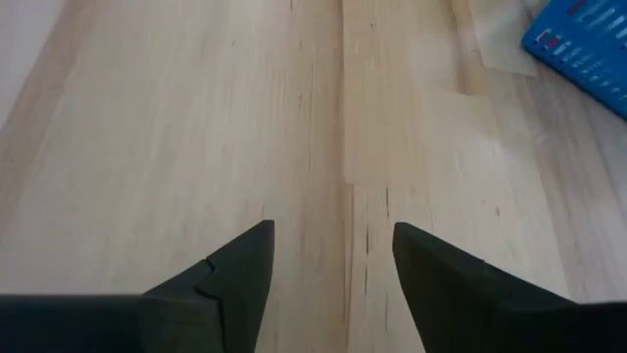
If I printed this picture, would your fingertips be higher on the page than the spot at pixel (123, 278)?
Yes.
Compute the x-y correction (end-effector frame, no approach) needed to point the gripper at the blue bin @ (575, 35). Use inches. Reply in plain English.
That's 5.7 in to the right and 2.7 in up.
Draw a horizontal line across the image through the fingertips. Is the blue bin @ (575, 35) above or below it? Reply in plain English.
In the image, the blue bin @ (575, 35) is above the fingertips.
